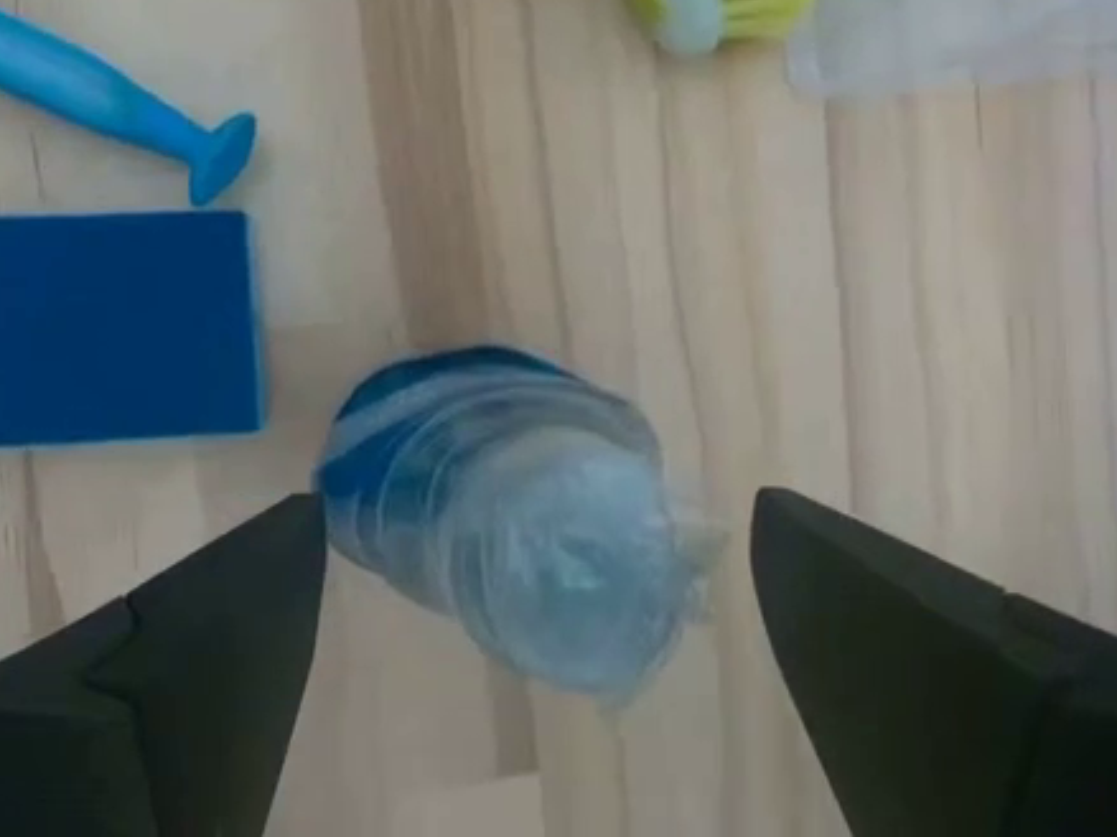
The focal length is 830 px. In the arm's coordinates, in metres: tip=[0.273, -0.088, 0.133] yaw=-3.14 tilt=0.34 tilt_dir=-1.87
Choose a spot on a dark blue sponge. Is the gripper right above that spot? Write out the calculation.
Dark blue sponge: pixel (57, 329)
Where the gripper would land: (545, 523)
Offset right in the image ≈ -0.111 m
Offset up in the image ≈ 0.029 m
Image right, in the arm's axes = (cos(yaw), sin(yaw)) = (cos(-3.14), sin(-3.14)) = (-1.000, -0.002)
Image up, in the arm's axes = (-sin(yaw), cos(yaw)) = (0.002, -1.000)
Move = offset right × image right + offset up × image up = -0.111 × (-1.000, -0.002) + 0.029 × (0.002, -1.000) = (0.111, -0.029) m
New position = tip + move = (0.273, -0.088) + (0.111, -0.029) = (0.384, -0.117) m
Length of the move = √(0.111² + (-0.029)²) = 0.115 m
Lined up (within 0.02 m)? 0.115 ≥ 0.02, so no
